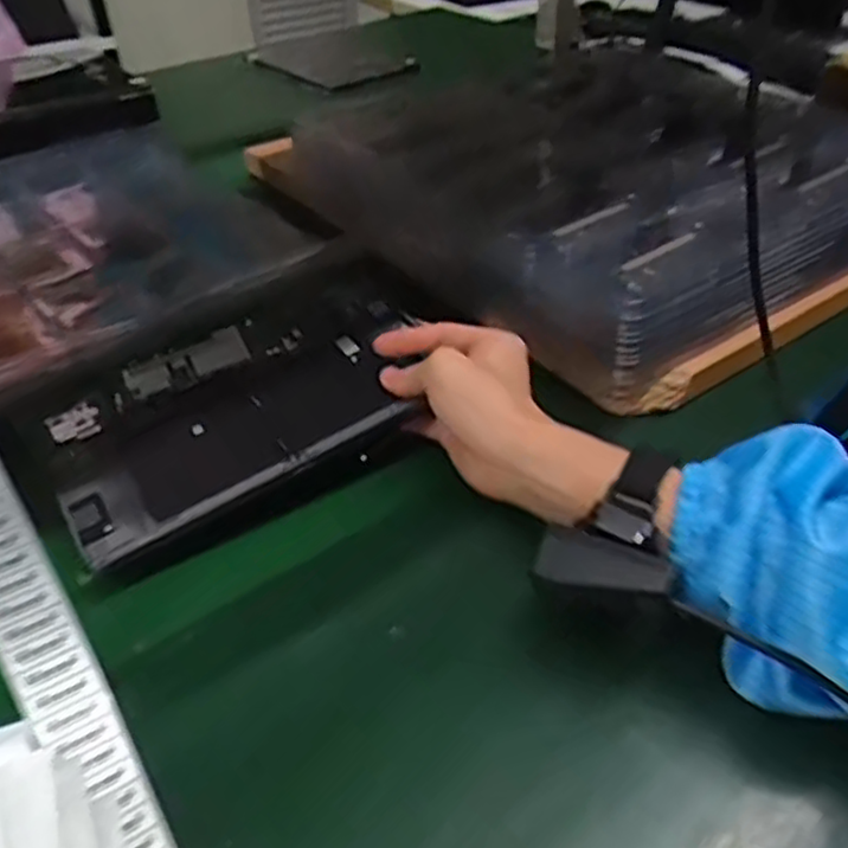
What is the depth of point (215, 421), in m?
0.529
